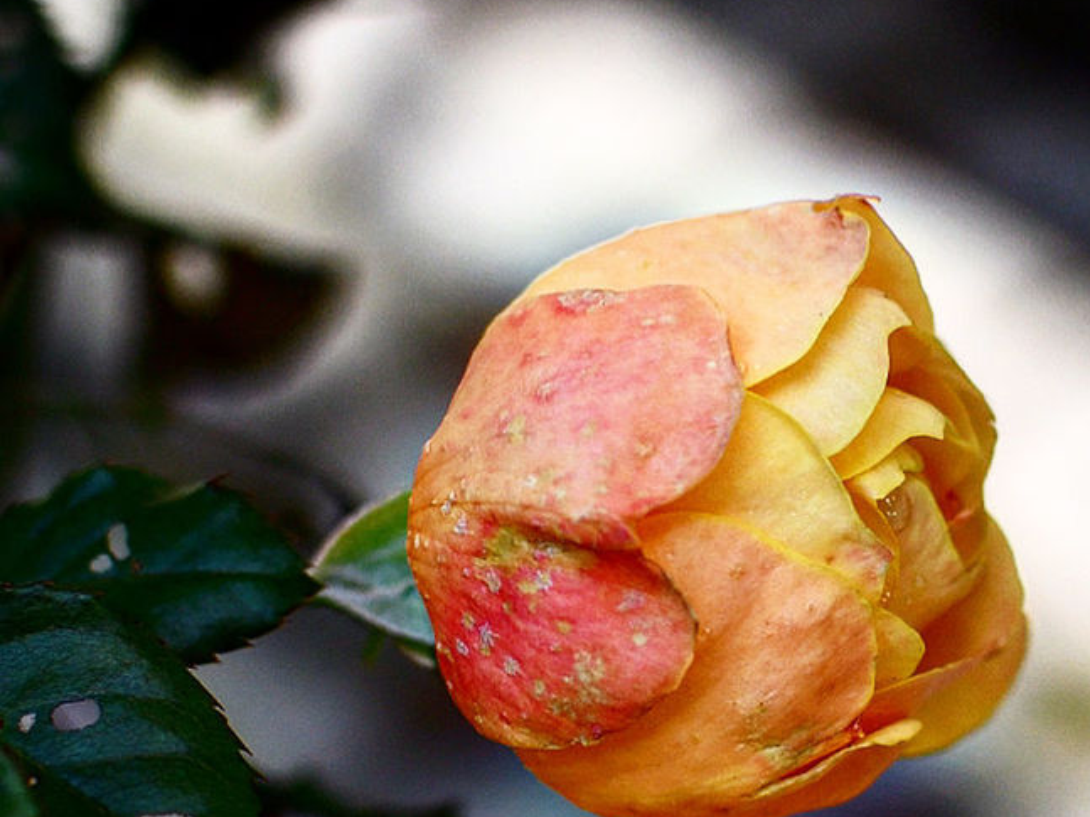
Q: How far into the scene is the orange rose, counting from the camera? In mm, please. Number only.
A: 174
